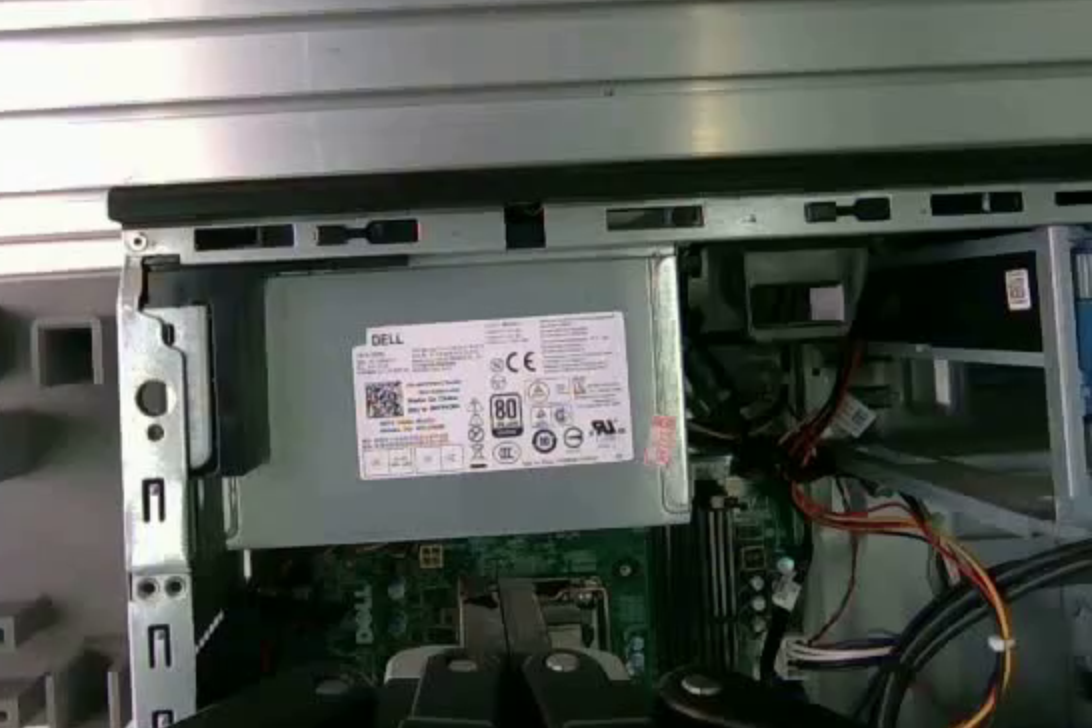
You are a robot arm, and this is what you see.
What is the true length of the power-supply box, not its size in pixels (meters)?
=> 0.116m
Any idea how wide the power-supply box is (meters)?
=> 0.076m
